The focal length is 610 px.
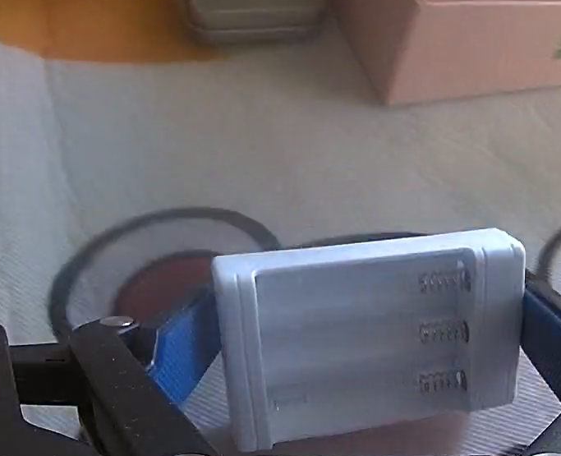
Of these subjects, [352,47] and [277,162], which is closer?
[277,162]

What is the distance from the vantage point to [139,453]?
0.071 meters

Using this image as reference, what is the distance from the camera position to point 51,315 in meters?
0.173

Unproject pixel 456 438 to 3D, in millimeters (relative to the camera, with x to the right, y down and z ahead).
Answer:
(48, 61, 164)

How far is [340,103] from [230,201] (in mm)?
65

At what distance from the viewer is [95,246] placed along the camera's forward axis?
189 mm

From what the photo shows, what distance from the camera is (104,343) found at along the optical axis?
0.097m

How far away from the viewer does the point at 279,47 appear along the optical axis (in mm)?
252

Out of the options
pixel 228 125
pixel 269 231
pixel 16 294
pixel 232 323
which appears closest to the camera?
pixel 232 323

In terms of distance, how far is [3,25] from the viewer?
0.243m

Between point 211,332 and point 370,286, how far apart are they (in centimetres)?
3.5

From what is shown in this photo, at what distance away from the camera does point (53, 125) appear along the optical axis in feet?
0.707

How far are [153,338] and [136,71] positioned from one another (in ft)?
0.515

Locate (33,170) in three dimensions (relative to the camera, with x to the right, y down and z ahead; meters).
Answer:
(-0.087, -0.018, 0.202)

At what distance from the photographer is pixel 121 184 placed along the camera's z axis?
20.4cm

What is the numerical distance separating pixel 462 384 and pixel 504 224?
0.305 ft

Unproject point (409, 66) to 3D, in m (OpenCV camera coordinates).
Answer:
(0.048, -0.060, 0.220)

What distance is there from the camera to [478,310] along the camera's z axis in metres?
0.128

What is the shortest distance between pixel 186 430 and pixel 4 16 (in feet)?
0.779

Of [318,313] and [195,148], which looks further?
[195,148]

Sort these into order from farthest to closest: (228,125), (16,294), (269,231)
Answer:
(228,125), (269,231), (16,294)

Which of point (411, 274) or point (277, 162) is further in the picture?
point (277, 162)

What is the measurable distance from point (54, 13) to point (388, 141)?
6.25 inches
